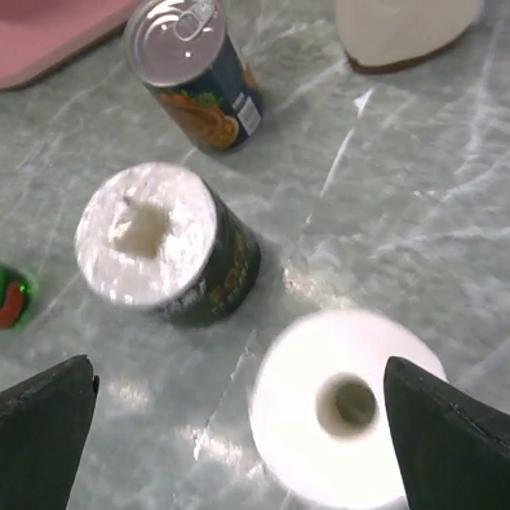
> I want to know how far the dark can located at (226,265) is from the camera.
345 mm
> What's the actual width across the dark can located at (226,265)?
130 mm
